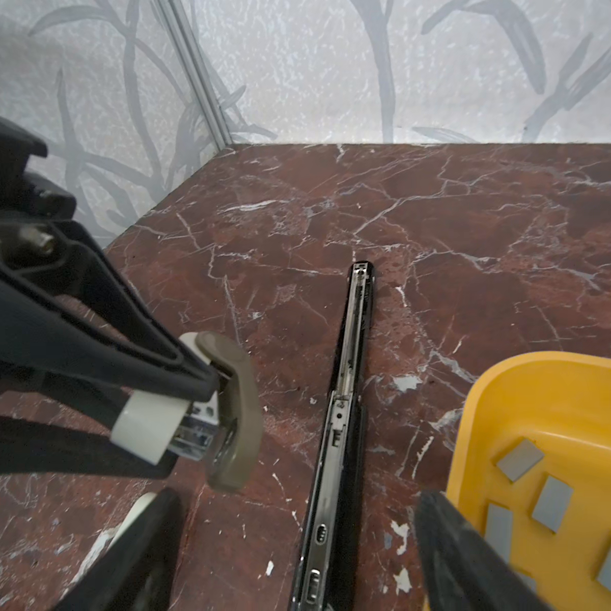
With pixel x increasing to the right, is the cream mini stapler located at <183, 423>'s x-coordinate minus the image centre's x negative or positive?

negative

Compared with the left side of the image, does the right side show less or more of the cream mini stapler located at <183, 423>?

less

If a ripple spread out evenly in all directions from the camera, which object would it pass second, the staples or the cream mini stapler located at <183, 423>?

the staples

Which side of the staples is the long black stapler located at <339, 423> on, left or right?

left

Would a depth camera at this viewpoint give the cream mini stapler located at <183, 423> a lesser depth reading than the staples?

yes

Does the staples appear somewhere other than left of the photo's centre?

yes

